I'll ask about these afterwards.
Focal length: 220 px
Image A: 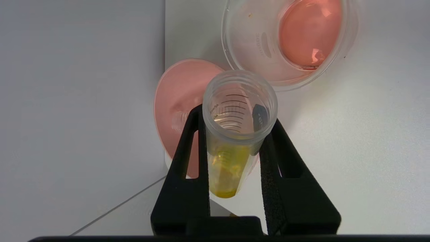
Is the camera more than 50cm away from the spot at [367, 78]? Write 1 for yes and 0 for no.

0

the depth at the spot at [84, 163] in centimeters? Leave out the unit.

29.3

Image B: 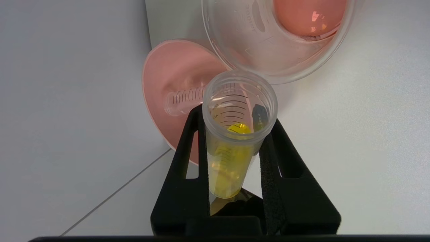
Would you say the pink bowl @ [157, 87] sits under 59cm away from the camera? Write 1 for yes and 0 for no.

1

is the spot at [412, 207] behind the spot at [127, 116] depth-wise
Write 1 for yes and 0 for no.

0

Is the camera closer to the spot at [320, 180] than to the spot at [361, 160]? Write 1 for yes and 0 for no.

0

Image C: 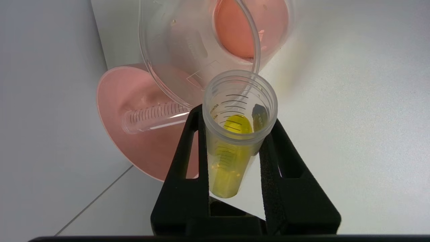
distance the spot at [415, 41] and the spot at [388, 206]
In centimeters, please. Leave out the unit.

17.9

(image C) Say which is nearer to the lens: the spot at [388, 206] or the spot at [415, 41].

spot at [415, 41]

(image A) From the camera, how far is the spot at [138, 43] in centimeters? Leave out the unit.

30.6

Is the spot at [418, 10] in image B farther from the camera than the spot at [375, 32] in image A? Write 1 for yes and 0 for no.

0

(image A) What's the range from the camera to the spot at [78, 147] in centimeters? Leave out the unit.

28.0

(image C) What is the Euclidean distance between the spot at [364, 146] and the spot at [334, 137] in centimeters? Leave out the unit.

2.8

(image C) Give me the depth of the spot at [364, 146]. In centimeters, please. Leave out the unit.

21.7

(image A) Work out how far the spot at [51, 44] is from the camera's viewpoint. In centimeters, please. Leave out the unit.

22.5

